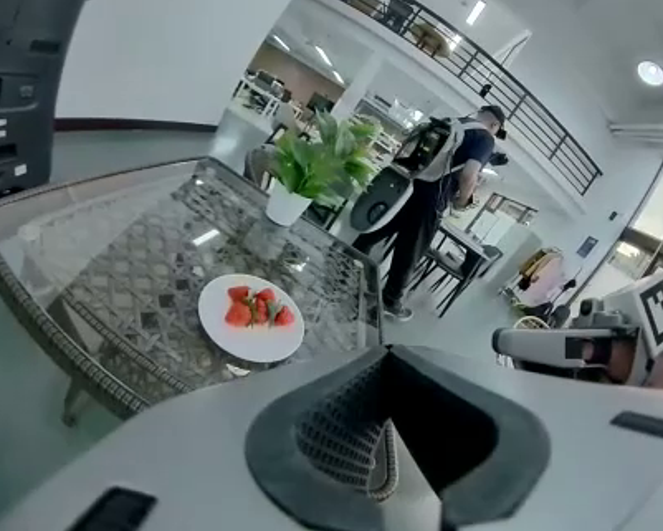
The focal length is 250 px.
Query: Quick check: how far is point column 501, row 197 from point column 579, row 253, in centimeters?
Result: About 199.1cm.
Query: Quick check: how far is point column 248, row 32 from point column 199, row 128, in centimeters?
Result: About 118.5cm.
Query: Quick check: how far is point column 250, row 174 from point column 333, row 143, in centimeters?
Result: About 38.9cm.
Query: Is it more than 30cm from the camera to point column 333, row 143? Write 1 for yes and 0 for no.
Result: 1
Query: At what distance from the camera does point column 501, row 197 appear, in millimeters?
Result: The depth is 4295mm.
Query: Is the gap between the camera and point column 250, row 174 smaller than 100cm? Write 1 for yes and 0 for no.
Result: 1
